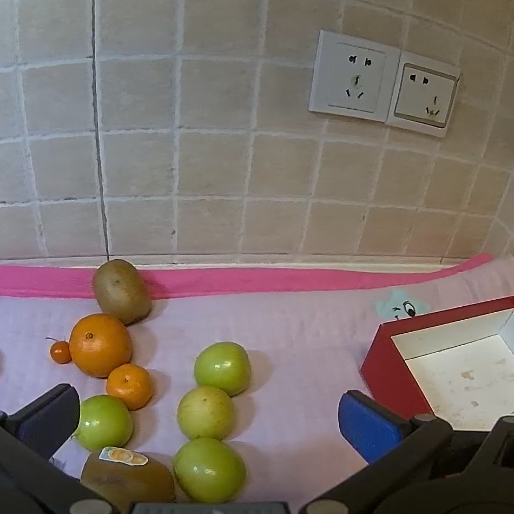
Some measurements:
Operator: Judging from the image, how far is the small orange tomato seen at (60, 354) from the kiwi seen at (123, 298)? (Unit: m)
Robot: 0.086 m
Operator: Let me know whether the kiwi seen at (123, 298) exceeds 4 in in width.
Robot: nope
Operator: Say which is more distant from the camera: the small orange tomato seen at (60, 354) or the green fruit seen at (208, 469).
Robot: the small orange tomato
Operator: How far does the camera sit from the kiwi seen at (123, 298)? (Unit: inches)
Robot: 15.7 in
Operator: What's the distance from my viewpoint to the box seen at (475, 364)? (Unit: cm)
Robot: 39.3 cm
